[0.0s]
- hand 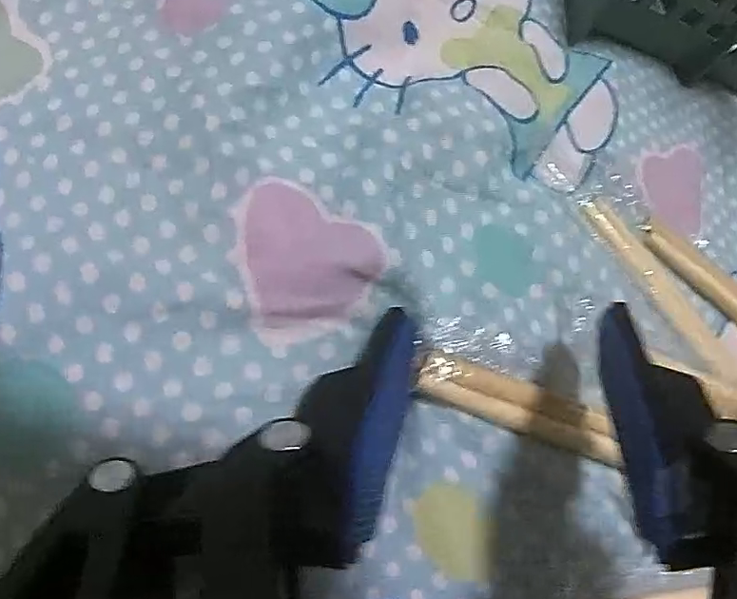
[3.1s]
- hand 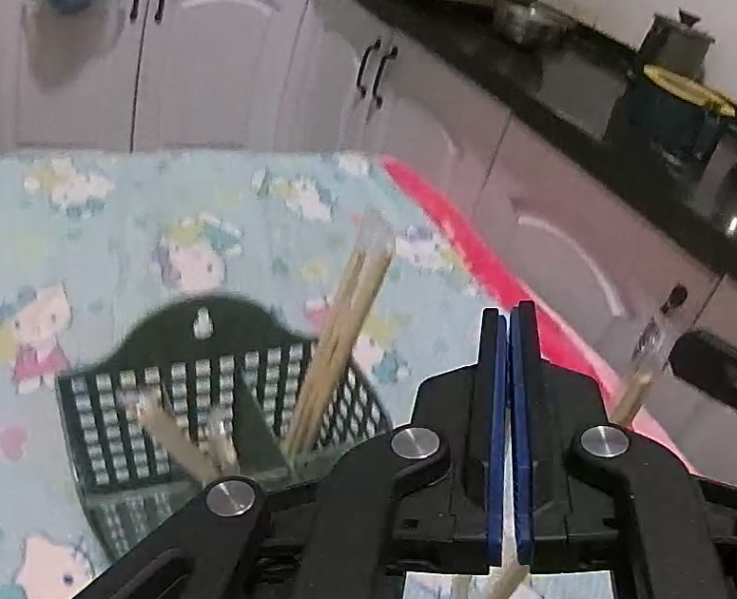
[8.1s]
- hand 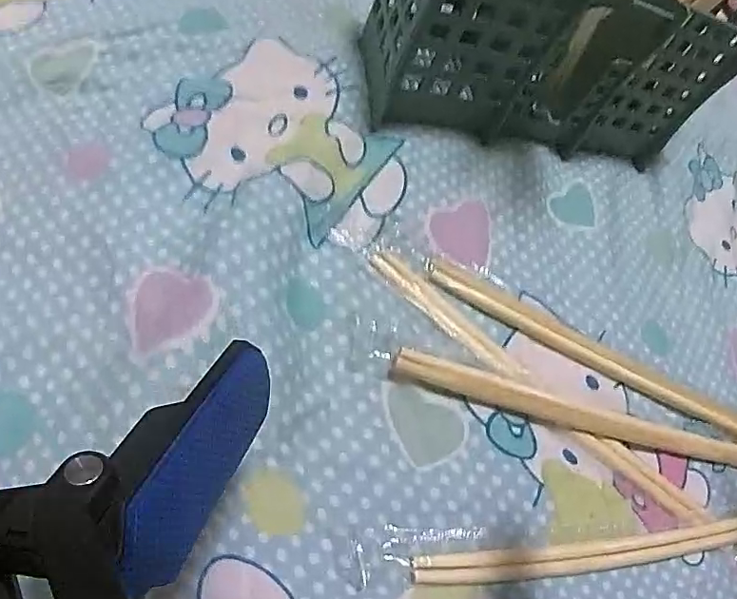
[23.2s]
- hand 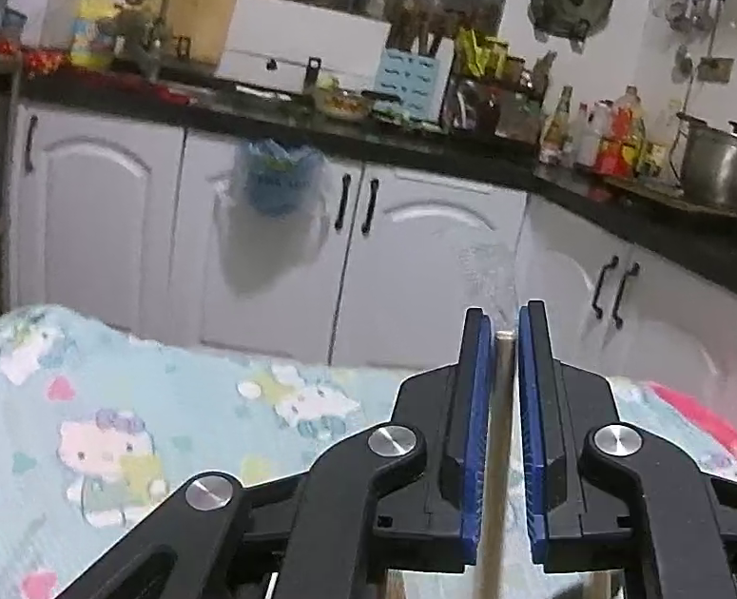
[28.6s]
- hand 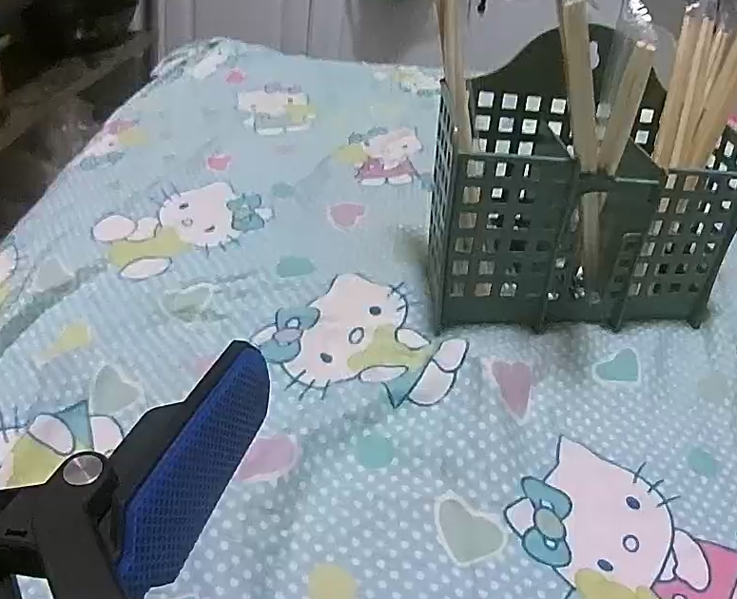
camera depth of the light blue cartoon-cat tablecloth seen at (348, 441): 261 mm
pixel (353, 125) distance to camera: 550 mm
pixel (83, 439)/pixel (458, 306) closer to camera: pixel (83, 439)
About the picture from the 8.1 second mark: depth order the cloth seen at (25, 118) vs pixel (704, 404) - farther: pixel (704, 404)
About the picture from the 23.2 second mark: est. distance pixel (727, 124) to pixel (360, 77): 1120 mm
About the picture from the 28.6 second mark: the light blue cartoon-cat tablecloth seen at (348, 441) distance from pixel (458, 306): 105 mm
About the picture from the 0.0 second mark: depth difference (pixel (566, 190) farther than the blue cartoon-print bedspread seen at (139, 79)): 32 mm
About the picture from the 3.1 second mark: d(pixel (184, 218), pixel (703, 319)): 574 mm
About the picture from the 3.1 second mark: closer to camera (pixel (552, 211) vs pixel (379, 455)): pixel (379, 455)
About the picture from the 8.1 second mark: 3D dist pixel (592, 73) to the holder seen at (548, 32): 42 mm
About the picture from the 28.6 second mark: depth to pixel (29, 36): 1167 mm
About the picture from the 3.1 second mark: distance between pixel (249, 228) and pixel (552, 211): 394 mm
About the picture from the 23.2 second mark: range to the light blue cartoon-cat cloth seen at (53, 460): 382 mm
